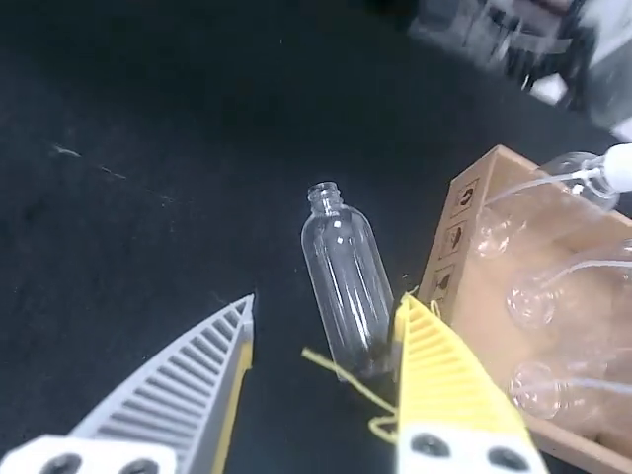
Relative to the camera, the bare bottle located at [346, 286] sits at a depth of 234 mm.
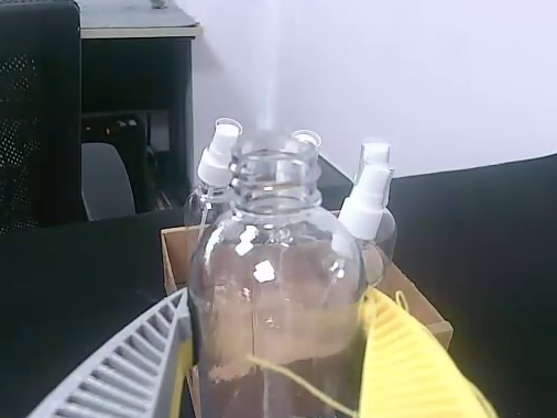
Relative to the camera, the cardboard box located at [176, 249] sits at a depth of 369 mm.
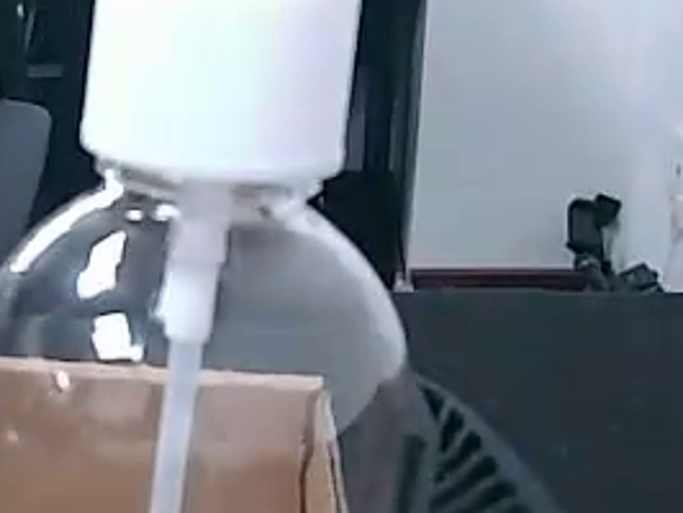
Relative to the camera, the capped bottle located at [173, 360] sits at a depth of 106 mm.
